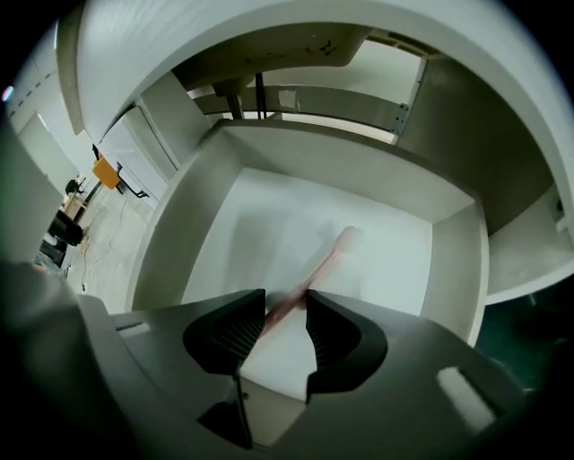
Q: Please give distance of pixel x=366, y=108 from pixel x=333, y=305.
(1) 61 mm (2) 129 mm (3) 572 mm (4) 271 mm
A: 4
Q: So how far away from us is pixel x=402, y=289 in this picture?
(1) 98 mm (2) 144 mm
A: 1
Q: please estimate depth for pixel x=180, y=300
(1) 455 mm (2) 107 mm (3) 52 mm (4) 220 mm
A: 2
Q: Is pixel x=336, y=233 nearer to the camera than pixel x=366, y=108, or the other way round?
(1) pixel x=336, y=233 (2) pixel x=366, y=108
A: 1
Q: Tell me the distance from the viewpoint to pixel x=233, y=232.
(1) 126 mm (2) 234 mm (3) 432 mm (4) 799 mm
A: 1
